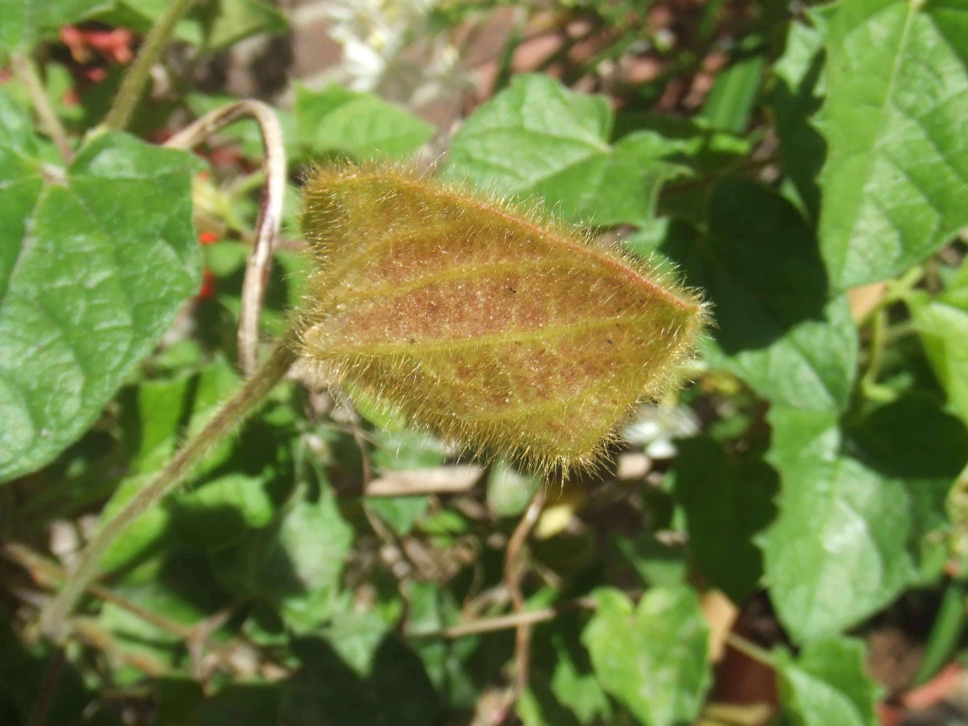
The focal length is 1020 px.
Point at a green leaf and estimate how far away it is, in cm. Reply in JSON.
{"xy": [561, 153], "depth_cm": 14.4}
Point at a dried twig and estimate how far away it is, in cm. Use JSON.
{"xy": [265, 209], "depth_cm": 11.7}
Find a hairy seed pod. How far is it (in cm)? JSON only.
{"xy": [485, 315], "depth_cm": 9.3}
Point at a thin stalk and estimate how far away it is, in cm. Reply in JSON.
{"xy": [166, 483], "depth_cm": 11.7}
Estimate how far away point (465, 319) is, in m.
0.093
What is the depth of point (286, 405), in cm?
14.4
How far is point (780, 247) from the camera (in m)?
0.142
